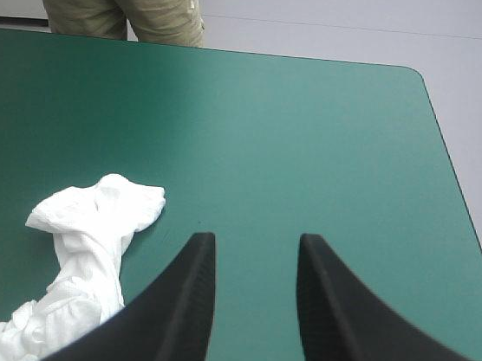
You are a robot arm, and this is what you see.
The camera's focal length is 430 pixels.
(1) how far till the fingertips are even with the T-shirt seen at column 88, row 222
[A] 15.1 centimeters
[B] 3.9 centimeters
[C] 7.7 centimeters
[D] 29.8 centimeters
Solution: D
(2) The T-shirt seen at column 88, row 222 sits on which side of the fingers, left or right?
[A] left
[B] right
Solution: A
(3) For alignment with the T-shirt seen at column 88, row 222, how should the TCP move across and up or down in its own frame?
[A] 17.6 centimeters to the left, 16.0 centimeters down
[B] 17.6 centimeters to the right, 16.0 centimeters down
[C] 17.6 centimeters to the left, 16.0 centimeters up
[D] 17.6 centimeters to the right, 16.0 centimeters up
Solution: A
